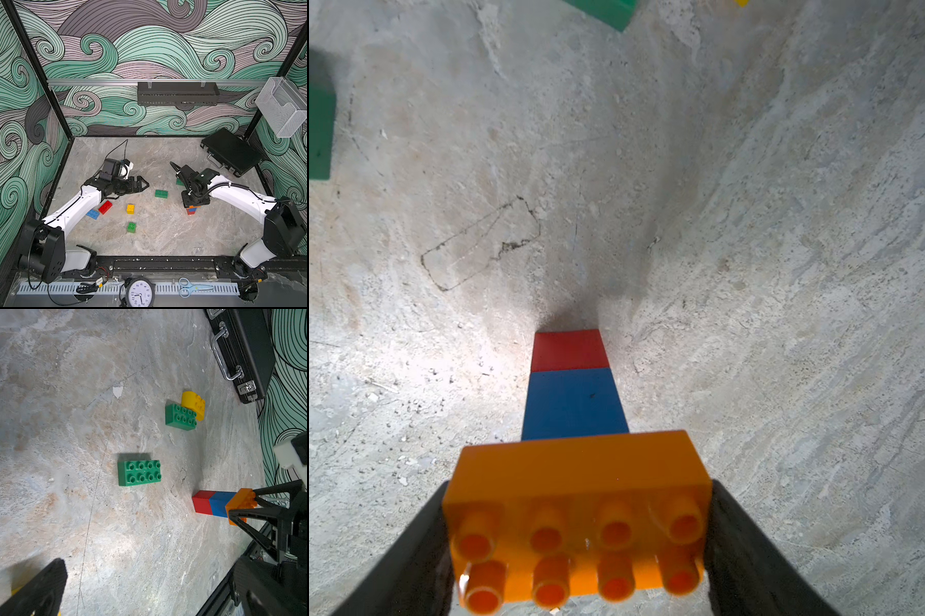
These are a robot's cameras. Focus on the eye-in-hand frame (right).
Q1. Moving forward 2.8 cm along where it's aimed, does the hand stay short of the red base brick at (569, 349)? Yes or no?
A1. yes

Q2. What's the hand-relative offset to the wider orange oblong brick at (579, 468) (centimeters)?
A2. right 0.1 cm, then up 1.6 cm, then back 0.3 cm

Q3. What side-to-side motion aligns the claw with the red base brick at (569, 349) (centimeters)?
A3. left 0.3 cm

